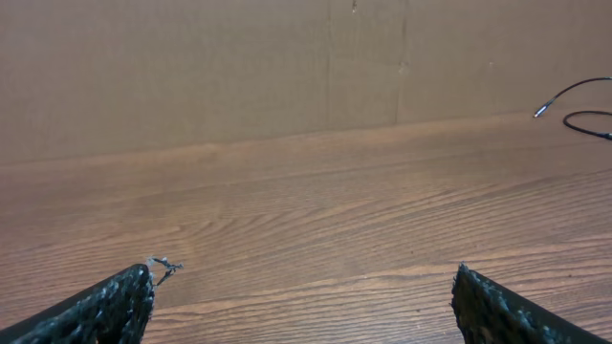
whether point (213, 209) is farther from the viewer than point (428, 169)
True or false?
False.
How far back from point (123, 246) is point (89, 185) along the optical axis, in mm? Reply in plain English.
The gap is 126 mm.
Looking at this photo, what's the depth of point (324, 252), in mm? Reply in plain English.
It's about 340 mm away.
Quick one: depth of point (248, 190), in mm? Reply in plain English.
I'd say 455 mm.
